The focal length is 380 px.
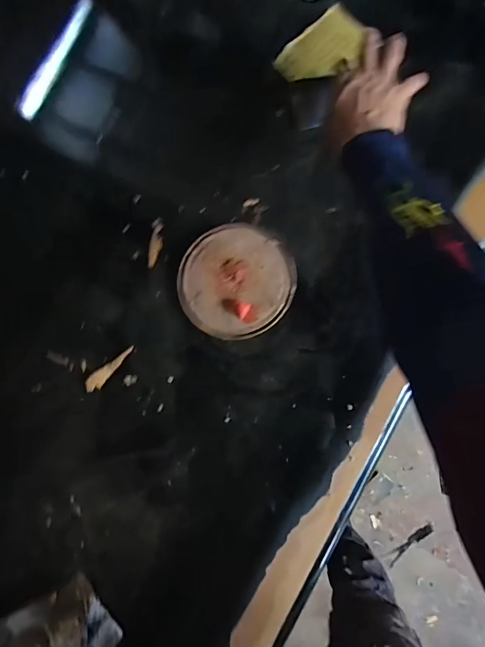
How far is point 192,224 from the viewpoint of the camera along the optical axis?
1.758 feet

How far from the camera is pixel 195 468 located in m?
0.49

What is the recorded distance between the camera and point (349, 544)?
89.0 centimetres

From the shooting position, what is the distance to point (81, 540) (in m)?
0.49

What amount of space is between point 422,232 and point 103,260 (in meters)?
0.43

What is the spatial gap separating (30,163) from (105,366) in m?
0.33

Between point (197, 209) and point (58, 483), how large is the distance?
41.2cm

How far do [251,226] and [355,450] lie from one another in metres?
0.32

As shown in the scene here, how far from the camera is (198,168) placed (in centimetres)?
53.9

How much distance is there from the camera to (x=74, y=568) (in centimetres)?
48.9

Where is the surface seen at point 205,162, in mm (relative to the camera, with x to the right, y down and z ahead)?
(-52, -227, 539)

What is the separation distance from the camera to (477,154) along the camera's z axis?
50.1 centimetres

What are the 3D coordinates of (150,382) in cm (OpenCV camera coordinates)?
(-12.3, 7.9, 51.7)

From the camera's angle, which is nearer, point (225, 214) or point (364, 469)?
point (364, 469)

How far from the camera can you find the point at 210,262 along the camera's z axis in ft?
1.69

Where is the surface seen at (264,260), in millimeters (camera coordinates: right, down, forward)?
(30, -84, 511)

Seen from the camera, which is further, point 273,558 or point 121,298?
point 121,298

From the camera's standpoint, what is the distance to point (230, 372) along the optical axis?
1.645 feet

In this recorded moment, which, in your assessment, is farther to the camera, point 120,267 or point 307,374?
point 120,267

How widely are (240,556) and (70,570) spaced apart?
219mm

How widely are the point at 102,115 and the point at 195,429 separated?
463mm
